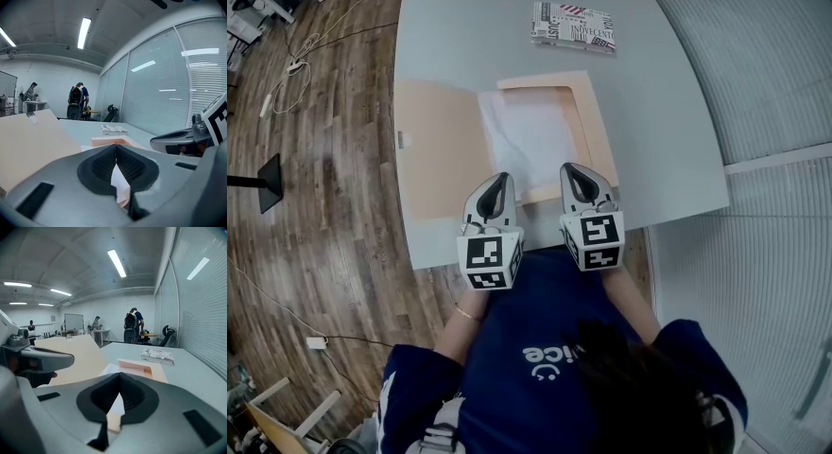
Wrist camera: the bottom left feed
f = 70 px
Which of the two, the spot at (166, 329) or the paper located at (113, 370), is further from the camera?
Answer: The spot at (166, 329)
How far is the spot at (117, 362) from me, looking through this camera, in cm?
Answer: 45.6cm
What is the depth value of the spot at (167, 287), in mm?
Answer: 1005mm
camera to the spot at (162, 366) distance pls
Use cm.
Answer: 37.0cm
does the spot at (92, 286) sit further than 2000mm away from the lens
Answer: Yes
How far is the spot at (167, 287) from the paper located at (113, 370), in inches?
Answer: 75.1in
